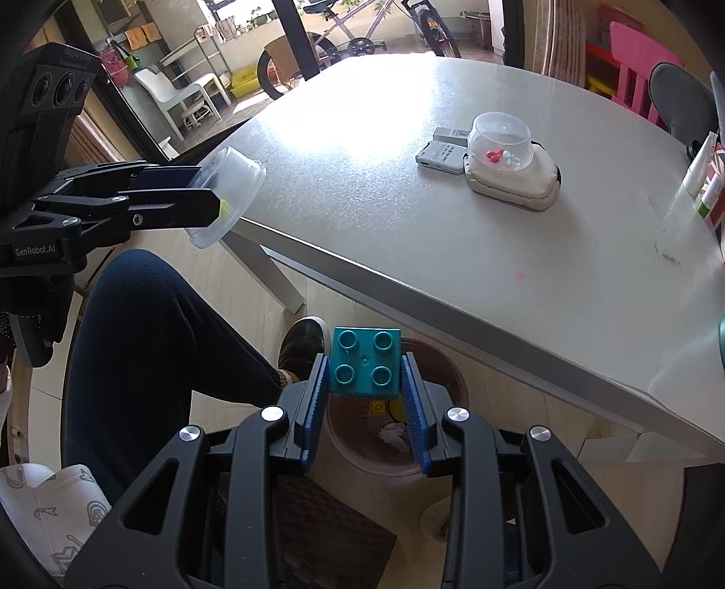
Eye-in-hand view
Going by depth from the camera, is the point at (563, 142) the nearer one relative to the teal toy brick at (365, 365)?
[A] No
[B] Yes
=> [A] No
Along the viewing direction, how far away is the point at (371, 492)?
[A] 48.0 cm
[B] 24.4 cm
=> [A] 48.0 cm
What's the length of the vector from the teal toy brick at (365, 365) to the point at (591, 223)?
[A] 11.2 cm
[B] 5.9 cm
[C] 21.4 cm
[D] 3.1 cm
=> [C] 21.4 cm
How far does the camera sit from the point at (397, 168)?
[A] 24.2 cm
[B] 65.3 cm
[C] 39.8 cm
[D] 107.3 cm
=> [A] 24.2 cm
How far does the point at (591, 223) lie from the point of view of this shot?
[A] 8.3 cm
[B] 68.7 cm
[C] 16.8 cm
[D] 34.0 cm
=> [C] 16.8 cm
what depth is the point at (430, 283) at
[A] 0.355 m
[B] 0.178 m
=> [B] 0.178 m
